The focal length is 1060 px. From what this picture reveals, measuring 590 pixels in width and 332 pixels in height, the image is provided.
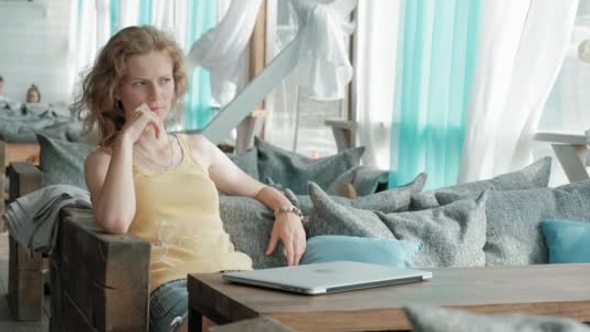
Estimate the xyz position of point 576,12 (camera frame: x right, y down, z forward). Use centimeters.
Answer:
(101, -55, 380)

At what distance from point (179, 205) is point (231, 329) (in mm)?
1387

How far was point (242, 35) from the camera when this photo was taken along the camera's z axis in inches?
249

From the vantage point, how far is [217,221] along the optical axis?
267 cm

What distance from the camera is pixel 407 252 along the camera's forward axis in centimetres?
281

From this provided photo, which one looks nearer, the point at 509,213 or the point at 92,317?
the point at 92,317

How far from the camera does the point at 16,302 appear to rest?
4616 millimetres

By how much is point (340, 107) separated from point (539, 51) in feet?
7.77

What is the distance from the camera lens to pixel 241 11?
6209 mm

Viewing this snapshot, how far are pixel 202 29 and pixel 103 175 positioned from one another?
543 cm

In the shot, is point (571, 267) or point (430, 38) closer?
point (571, 267)

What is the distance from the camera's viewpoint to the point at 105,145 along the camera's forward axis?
275 centimetres

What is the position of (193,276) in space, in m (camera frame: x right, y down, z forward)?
(-0.20, 0.22, 2.09)

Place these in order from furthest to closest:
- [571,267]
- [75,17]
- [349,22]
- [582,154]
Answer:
[75,17]
[349,22]
[582,154]
[571,267]

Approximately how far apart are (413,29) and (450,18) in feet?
0.88

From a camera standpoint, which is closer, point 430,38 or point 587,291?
point 587,291

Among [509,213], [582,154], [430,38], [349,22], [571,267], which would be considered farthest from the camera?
[349,22]

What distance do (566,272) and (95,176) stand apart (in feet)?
3.77

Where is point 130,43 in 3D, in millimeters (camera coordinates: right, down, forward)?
(-424, -316, 2754)

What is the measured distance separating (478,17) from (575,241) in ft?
4.51

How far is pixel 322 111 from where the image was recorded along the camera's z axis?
247 inches

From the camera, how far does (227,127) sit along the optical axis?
5.33 metres

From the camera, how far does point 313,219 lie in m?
2.99
